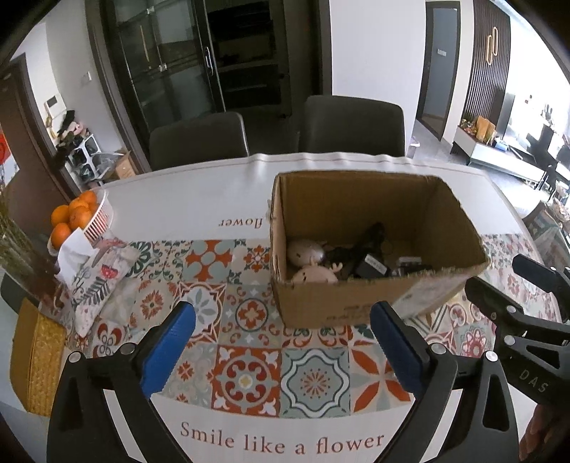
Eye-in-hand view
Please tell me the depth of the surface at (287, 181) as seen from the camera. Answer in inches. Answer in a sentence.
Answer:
The range from the camera to the surface at (287, 181) is 10.4 inches.
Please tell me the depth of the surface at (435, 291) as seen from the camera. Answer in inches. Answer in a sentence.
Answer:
The range from the camera to the surface at (435, 291) is 7.6 inches.
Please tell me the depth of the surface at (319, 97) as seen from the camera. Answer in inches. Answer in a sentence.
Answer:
The range from the camera to the surface at (319, 97) is 24.4 inches.
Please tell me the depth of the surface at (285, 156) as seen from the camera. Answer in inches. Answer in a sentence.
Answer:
The range from the camera to the surface at (285, 156) is 22.3 inches.
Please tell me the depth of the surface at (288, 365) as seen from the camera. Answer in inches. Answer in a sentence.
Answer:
The range from the camera to the surface at (288, 365) is 10.3 inches.
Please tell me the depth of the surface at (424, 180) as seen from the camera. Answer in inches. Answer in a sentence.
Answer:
The range from the camera to the surface at (424, 180) is 9.8 inches.
